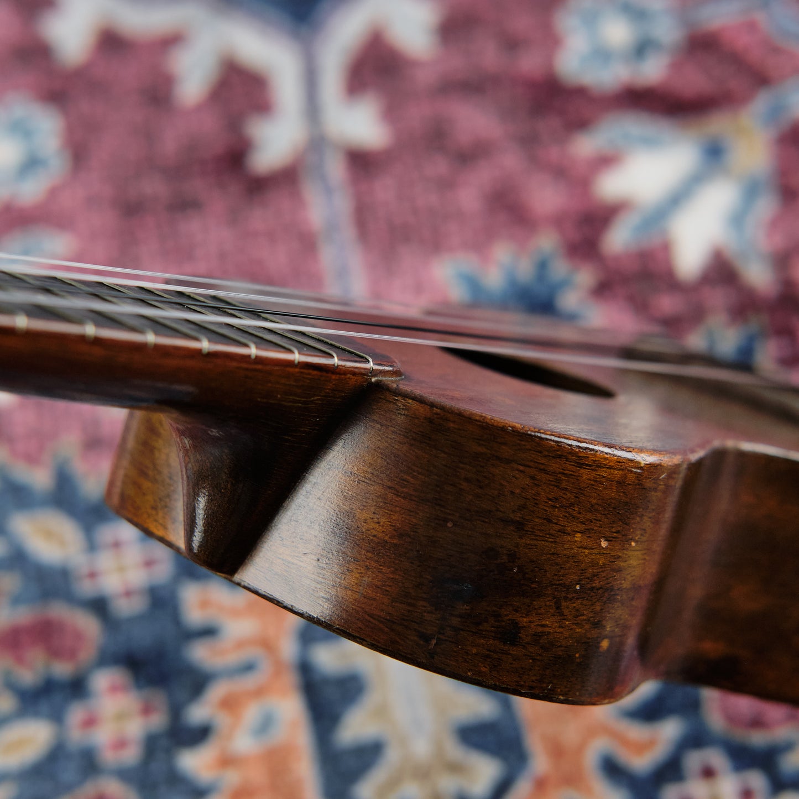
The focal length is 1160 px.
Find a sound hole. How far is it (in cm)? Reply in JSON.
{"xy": [531, 373], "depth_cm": 30.1}
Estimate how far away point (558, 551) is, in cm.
23.6
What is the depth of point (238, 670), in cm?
37.1
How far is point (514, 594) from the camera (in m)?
0.237
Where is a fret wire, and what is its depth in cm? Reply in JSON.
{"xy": [312, 337], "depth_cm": 23.0}
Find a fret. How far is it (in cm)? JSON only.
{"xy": [249, 329], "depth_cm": 22.0}
